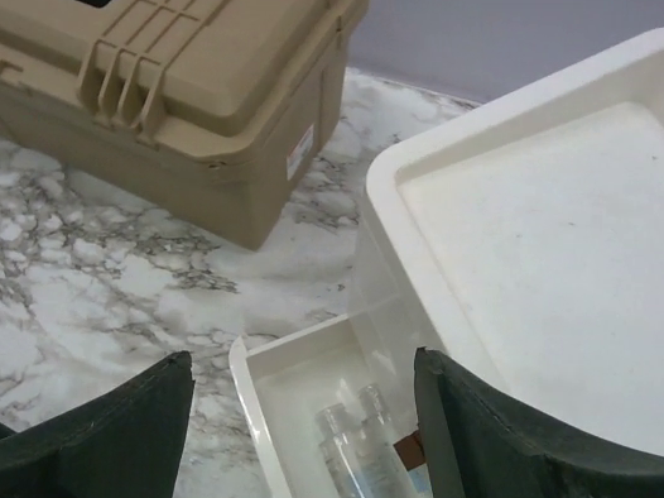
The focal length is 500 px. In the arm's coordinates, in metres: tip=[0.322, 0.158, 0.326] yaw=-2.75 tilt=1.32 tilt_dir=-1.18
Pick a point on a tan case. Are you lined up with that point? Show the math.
Tan case: pixel (196, 99)
Going straight down, the gripper lands at: (315, 477)
Error right in the image ≈ -0.077 m
Error up in the image ≈ 0.211 m
Image right, in the arm's axes = (cos(yaw), sin(yaw)) = (cos(-2.75), sin(-2.75)) = (-0.924, -0.382)
Image up, in the arm's axes = (-sin(yaw), cos(yaw)) = (0.382, -0.924)
Move = error right × image right + error up × image up = -0.077 × (-0.924, -0.382) + 0.211 × (0.382, -0.924) = (0.152, -0.166) m
Target = tip + move = (0.322, 0.158) + (0.152, -0.166) = (0.474, -0.008) m
Length of the move = √(0.152² + (-0.166)²) = 0.225 m
Lined up (within 0.02 m)? 0.225 ≥ 0.02, so no
